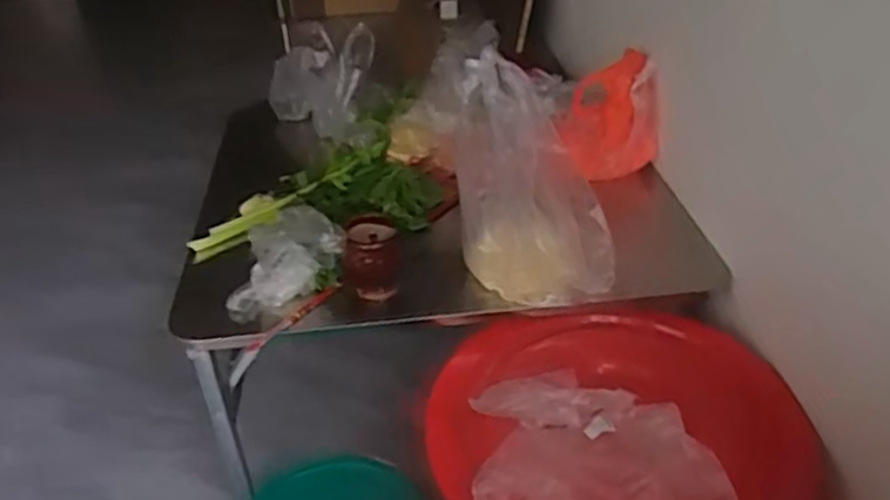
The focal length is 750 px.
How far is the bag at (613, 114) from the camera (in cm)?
138.0
